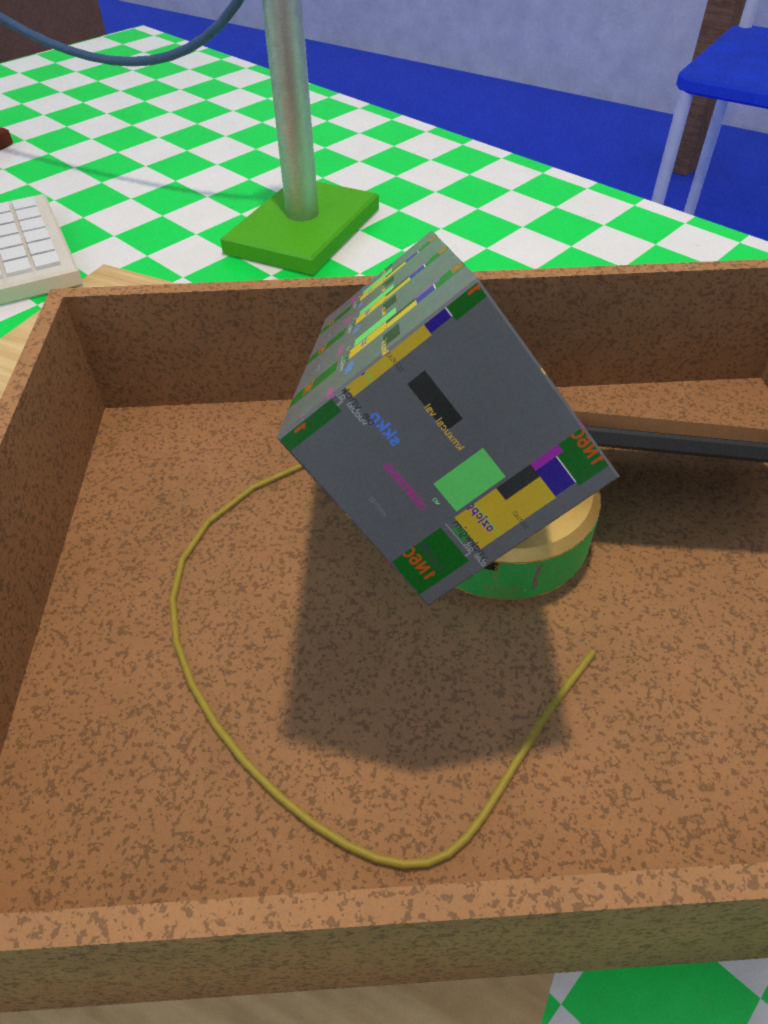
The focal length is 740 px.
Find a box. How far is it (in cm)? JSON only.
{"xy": [437, 423], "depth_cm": 20.2}
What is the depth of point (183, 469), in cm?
39.0
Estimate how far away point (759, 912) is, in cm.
19.3
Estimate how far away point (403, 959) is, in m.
0.210
